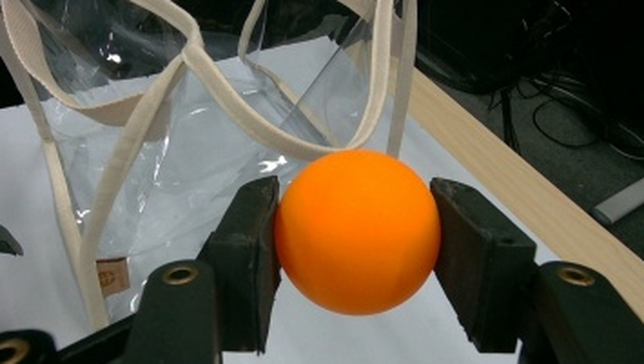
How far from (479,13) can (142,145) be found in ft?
5.245

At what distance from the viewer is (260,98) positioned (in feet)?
1.469

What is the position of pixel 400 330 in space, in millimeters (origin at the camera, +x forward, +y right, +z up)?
(292, 58, -111)

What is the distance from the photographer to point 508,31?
1.464 meters

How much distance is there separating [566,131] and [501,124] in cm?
25.8

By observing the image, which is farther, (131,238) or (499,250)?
(131,238)

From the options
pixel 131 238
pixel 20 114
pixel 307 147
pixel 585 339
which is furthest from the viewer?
pixel 20 114

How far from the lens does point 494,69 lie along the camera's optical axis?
5.142 feet

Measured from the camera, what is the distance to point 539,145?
1.430 metres

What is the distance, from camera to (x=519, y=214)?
40.4 cm

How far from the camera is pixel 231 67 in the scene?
1.486ft

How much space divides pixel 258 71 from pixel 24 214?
253 mm

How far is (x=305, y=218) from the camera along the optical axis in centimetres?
8.3

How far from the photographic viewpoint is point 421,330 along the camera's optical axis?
293 millimetres

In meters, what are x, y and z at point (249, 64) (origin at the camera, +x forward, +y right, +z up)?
(0.417, -0.076, 0.124)

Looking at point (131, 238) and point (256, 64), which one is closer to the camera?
point (131, 238)

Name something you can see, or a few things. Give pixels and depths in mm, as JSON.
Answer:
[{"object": "orange ball", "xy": [358, 230], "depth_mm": 78}]

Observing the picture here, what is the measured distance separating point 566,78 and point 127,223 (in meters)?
1.915
